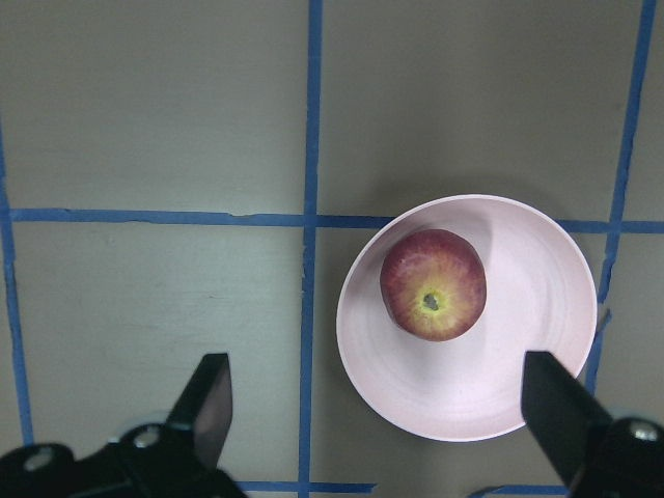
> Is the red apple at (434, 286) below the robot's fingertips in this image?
no
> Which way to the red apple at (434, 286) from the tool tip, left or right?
right
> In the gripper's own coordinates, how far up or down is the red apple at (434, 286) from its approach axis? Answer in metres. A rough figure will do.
down by 0.02
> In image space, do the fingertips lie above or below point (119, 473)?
above
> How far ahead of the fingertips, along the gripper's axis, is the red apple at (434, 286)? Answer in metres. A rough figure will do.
0.16
